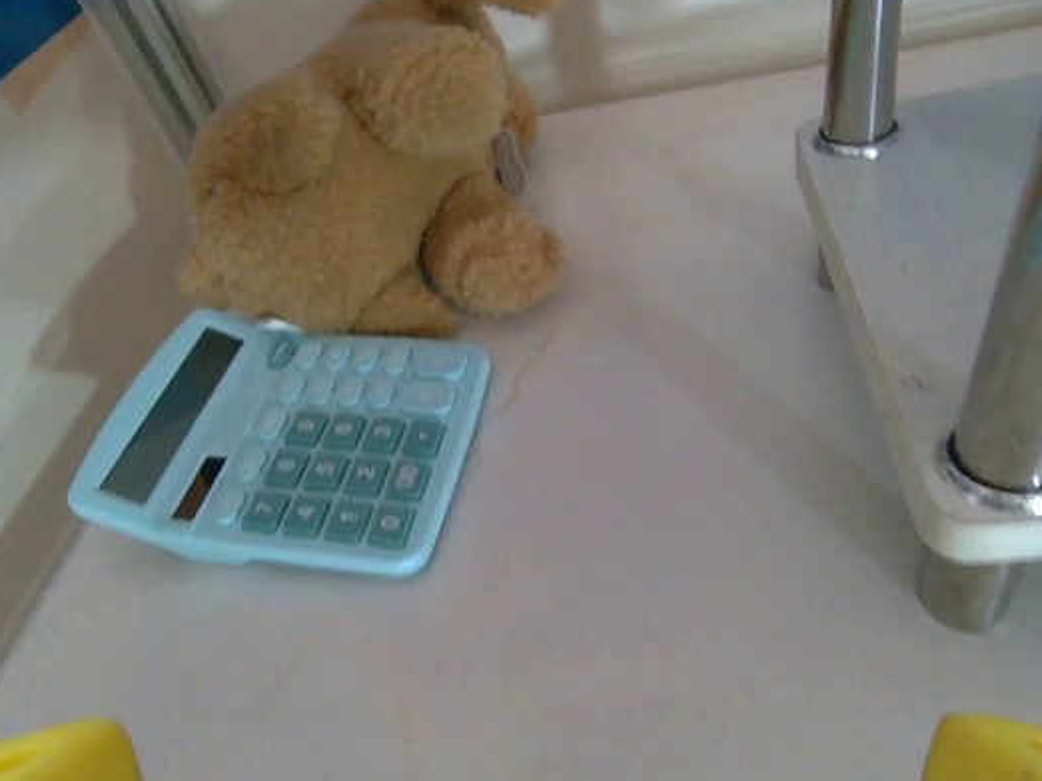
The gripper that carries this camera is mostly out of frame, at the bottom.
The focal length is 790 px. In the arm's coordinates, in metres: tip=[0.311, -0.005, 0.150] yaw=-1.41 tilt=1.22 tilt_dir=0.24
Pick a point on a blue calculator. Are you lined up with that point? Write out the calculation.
Blue calculator: pixel (286, 444)
Going straight down, the gripper lands: below the picture
Error right in the picture: about -0.123 m
Error up in the picture: about 0.189 m
Picture right, in the arm's axes = (cos(yaw), sin(yaw)) = (cos(-1.41), sin(-1.41)) = (0.160, -0.987)
Picture up, in the arm's axes = (-sin(yaw), cos(yaw)) = (0.987, 0.160)
Move = error right * picture right + error up * picture up = -0.123 * (0.160, -0.987) + 0.189 * (0.987, 0.160) = (0.167, 0.152) m
Goal = tip + move = (0.311, -0.005) + (0.167, 0.152) = (0.478, 0.147) m
Length of the move = sqrt(0.167^2 + 0.152^2) = 0.226 m
Lined up (within 0.02 m)? 0.226 >= 0.02, so no
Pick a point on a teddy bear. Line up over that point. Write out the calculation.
Teddy bear: pixel (376, 168)
Going straight down, the gripper lands: below the picture
Error right in the picture: about -0.071 m
Error up in the picture: about 0.277 m
Picture right, in the arm's axes = (cos(yaw), sin(yaw)) = (cos(-1.41), sin(-1.41)) = (0.160, -0.987)
Picture up, in the arm's axes = (-sin(yaw), cos(yaw)) = (0.987, 0.160)
Move = error right * picture right + error up * picture up = -0.071 * (0.160, -0.987) + 0.277 * (0.987, 0.160) = (0.262, 0.114) m
Goal = tip + move = (0.311, -0.005) + (0.262, 0.114) = (0.573, 0.109) m
Length of the move = sqrt(0.262^2 + 0.114^2) = 0.286 m
Lined up to begin with (within 0.02 m)? 0.286 >= 0.02, so no
